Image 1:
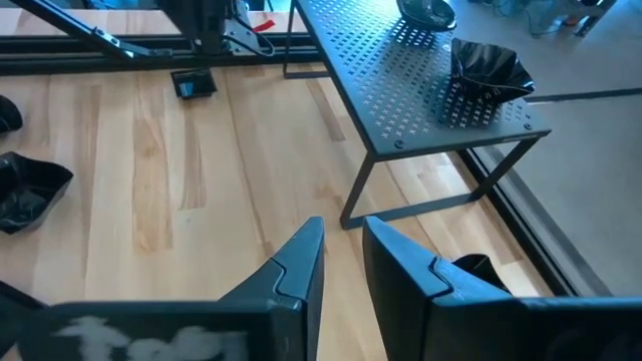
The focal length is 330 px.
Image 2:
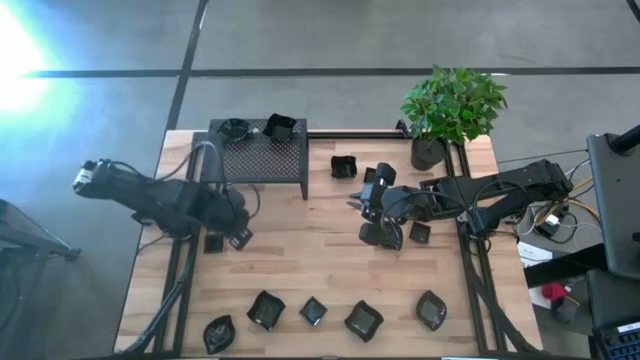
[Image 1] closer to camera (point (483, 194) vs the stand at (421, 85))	the stand at (421, 85)
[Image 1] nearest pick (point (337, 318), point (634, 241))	point (337, 318)
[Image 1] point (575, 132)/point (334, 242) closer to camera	point (334, 242)
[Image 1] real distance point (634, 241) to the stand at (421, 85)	77.3 inches
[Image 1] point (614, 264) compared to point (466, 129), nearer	point (466, 129)
